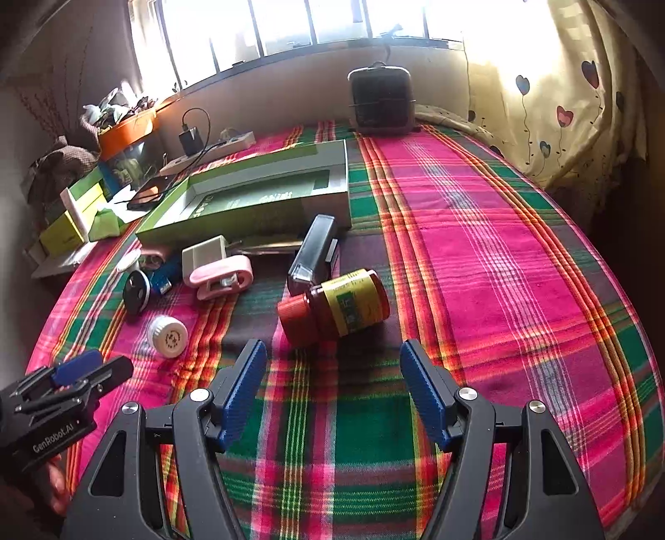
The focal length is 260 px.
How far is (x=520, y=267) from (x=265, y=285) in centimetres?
19.7

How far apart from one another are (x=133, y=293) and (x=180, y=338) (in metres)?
0.092

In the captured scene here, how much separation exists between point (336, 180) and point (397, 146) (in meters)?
0.156

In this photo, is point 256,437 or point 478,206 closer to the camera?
point 256,437

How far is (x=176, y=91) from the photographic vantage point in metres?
0.519

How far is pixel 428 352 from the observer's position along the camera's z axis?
0.429ft

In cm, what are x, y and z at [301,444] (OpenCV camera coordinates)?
(-1.4, 8.2, 10.7)

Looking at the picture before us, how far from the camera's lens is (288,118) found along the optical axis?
0.575 metres

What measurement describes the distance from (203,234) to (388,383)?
0.695 ft

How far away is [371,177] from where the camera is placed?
0.285 meters

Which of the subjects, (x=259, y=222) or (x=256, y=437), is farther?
(x=259, y=222)

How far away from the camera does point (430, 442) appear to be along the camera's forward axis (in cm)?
9.6

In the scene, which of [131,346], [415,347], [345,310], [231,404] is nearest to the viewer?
[231,404]

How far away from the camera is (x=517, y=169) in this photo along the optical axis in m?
0.270

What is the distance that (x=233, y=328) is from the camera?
0.164 m

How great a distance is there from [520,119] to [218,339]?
0.637 m

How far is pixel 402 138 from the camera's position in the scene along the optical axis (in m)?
0.386

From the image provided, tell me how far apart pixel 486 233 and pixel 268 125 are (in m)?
0.630

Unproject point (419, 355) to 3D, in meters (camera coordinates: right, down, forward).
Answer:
(0.036, 0.031, 0.097)

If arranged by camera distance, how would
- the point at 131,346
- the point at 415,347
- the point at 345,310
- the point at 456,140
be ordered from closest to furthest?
1. the point at 415,347
2. the point at 345,310
3. the point at 131,346
4. the point at 456,140

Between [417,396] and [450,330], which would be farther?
[450,330]

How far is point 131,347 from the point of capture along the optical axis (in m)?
0.164

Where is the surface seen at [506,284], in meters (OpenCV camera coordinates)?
(0.123, 0.004, 0.150)
